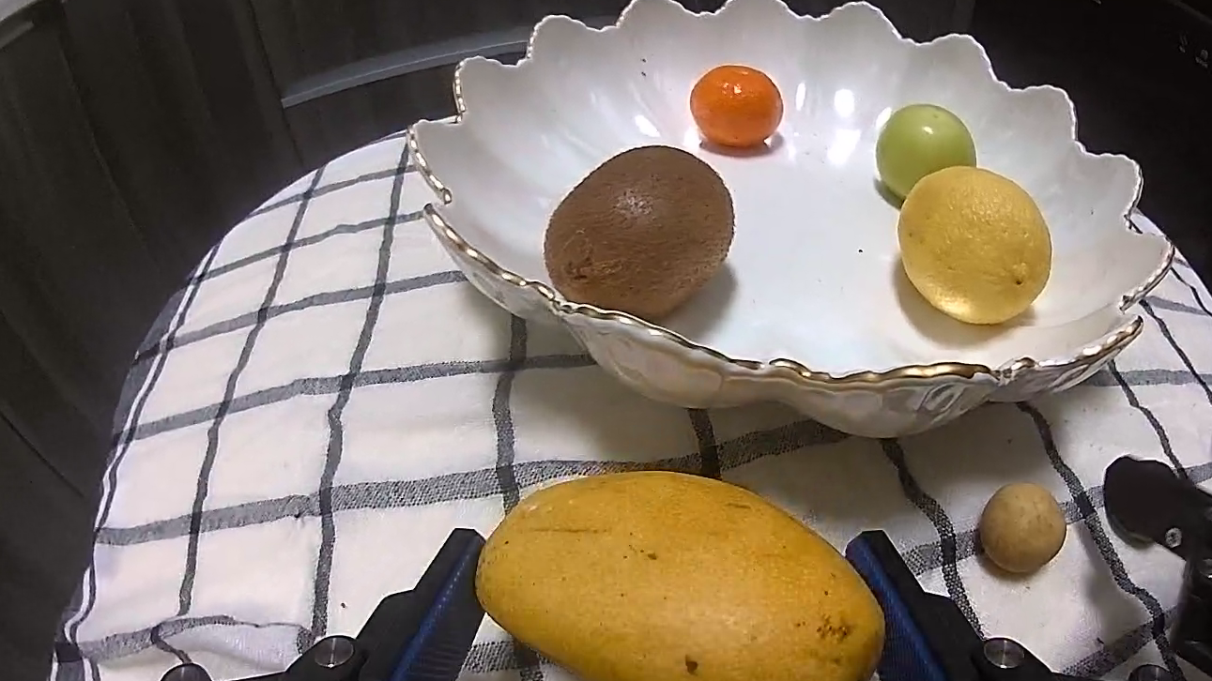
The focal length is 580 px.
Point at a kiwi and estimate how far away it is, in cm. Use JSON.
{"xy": [639, 234], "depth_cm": 15.9}
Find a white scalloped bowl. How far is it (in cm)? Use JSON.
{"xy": [863, 374], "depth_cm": 11.4}
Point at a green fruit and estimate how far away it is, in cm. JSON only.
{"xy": [926, 149], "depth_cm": 21.6}
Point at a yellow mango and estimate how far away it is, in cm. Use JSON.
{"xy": [675, 609], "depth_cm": 8.3}
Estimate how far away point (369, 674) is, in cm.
6.7
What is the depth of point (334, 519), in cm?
15.5
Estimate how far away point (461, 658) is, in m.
0.093
